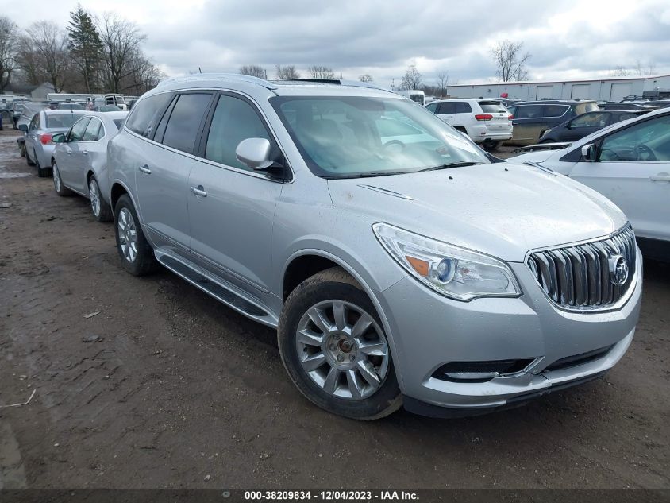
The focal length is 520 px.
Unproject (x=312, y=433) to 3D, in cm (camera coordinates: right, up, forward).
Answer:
(-12, -99, 282)

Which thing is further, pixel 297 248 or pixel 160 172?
pixel 160 172

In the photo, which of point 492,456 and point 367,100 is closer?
point 492,456

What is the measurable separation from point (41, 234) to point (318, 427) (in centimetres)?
613

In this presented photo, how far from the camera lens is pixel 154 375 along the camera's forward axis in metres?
3.43

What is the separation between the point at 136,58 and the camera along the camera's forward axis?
71.5 meters

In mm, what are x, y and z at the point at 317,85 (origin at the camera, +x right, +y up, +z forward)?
(-132, 1288, 4000)

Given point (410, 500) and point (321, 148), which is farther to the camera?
point (321, 148)

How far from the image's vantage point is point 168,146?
4.37 meters

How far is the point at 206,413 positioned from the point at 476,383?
1.57m

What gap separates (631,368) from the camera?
136 inches

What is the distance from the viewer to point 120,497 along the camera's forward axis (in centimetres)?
238

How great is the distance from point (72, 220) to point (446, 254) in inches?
292

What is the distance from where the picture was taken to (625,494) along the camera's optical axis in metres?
2.35

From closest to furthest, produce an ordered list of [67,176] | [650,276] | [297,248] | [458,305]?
1. [458,305]
2. [297,248]
3. [650,276]
4. [67,176]

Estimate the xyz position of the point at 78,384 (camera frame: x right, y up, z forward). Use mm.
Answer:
(-1653, -861, 3328)

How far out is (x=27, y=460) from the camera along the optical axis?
263 cm

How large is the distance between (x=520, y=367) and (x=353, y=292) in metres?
0.87

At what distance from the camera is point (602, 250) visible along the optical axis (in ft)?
8.58

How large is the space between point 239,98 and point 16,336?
8.33ft

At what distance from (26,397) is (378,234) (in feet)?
7.94

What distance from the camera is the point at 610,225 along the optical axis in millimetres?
2813

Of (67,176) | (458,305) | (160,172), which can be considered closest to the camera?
(458,305)
